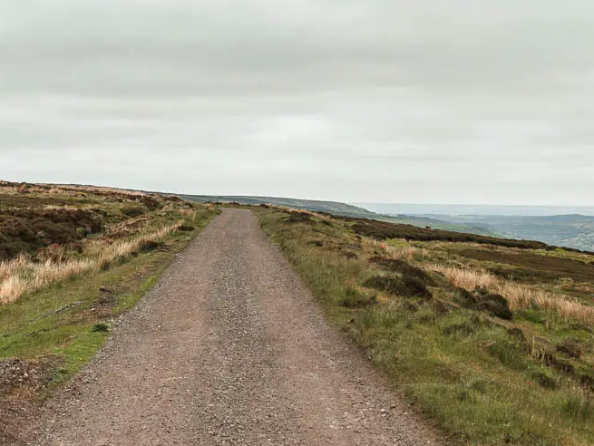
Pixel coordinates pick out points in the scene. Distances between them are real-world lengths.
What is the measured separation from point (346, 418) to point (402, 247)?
40121mm

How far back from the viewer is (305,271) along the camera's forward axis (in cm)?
2205

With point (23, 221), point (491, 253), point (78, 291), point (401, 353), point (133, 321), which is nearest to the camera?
point (401, 353)

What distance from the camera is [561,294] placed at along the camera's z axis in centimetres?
3185

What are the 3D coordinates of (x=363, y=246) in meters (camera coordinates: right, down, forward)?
(5.06, 1.84, 39.34)

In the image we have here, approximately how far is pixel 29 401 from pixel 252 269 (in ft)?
48.3

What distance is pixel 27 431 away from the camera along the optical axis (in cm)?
728

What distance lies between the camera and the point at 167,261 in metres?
24.0

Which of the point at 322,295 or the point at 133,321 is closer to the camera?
the point at 133,321

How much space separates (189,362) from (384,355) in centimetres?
431

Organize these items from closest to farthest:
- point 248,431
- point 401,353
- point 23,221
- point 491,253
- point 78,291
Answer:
point 248,431, point 401,353, point 78,291, point 23,221, point 491,253

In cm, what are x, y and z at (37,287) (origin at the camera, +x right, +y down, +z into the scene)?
(-993, 250, 1856)

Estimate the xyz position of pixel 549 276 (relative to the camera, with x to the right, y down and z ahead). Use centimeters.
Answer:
(1979, 430, 4099)

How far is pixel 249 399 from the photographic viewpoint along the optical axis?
8.87m

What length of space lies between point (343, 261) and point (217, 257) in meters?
6.66

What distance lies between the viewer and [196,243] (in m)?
31.5

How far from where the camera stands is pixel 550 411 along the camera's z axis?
29.8ft

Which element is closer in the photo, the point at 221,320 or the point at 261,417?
the point at 261,417

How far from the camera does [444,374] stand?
10314mm

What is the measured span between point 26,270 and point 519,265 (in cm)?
4202

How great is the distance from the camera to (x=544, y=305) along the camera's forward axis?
79.1 ft

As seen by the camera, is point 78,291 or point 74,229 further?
point 74,229

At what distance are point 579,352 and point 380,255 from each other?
53.0ft
